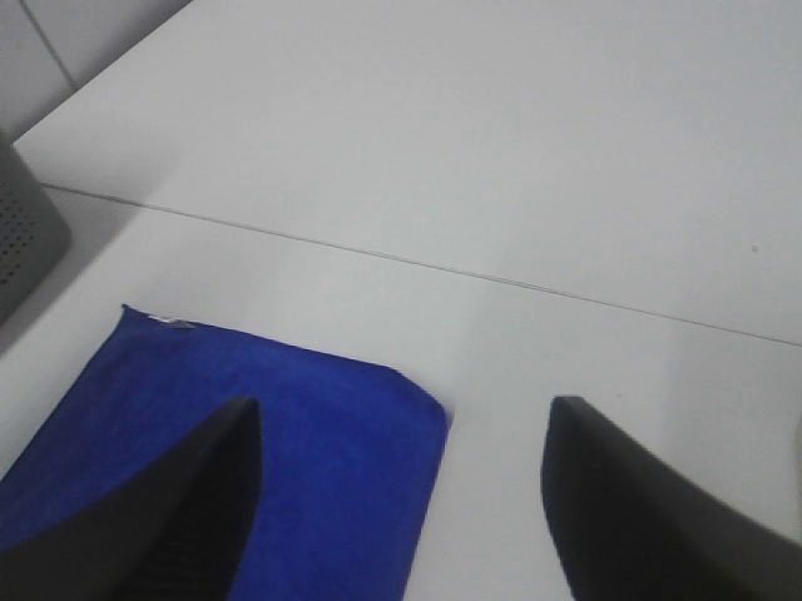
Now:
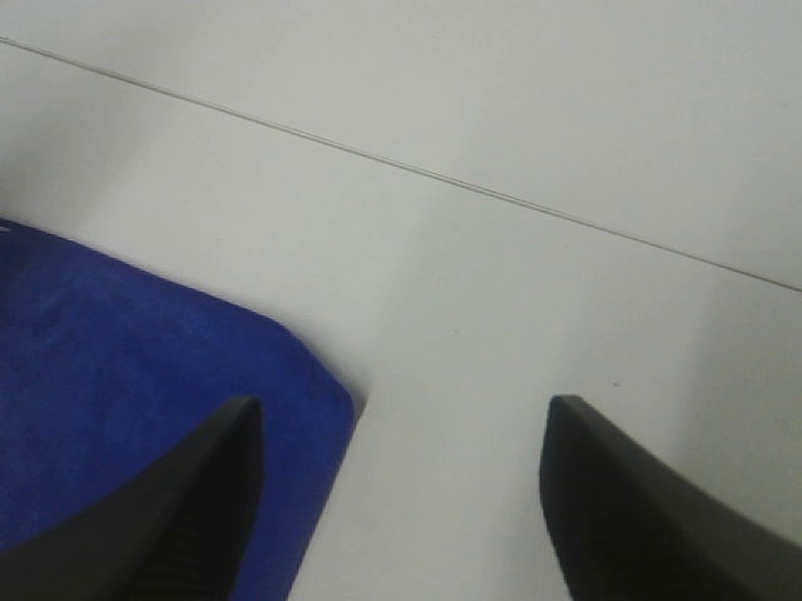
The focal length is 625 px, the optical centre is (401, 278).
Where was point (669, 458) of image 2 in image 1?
[660, 437]
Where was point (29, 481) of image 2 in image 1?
hidden
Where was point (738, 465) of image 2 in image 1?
[705, 437]
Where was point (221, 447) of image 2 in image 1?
on the gripper
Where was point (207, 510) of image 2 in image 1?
on the gripper
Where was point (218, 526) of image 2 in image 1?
on the gripper
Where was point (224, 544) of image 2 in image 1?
on the gripper
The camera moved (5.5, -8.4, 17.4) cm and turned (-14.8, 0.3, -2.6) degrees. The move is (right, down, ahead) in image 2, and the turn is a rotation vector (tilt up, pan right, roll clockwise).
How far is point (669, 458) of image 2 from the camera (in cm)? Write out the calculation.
In image 1: (660, 437)
Lens distortion: small
With the camera's turn undone = (660, 437) rotated by (14.8, -0.3, 2.6) degrees = (644, 283)
Parallax in y = 283 - 458 = -175 px
Pixels from centre = 283 - 278 = 5 px
Depth = (focal length * move down - pixels from centre * move ahead) / parallax = (625 * (-8.4) - 5 * 17.4) / (-175) = (-5250 - 87) / (-175) = -5337 / (-175) = 30.5 cm
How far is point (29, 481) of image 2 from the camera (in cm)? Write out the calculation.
In image 1: hidden, so can't triangulate
Depth by eye ≈ 32.7 cm
